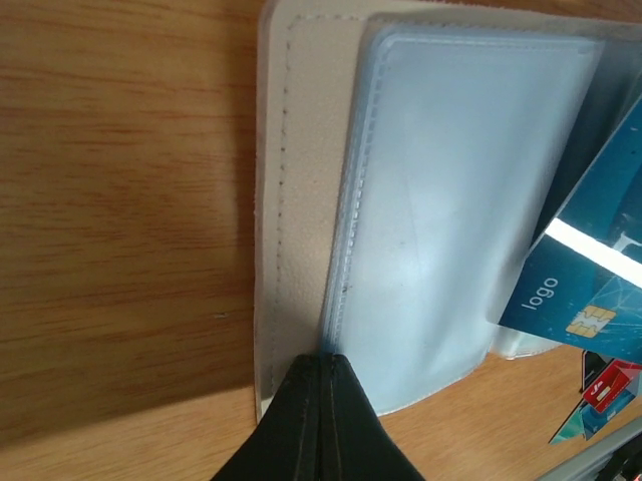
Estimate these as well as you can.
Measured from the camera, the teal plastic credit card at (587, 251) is 9.4 cm away.
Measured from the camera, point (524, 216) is 10.0 cm away.
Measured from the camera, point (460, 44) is 6.7 cm away.
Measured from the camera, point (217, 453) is 10.1 cm away.
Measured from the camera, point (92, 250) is 6.2 cm away.
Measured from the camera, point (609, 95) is 8.9 cm away.
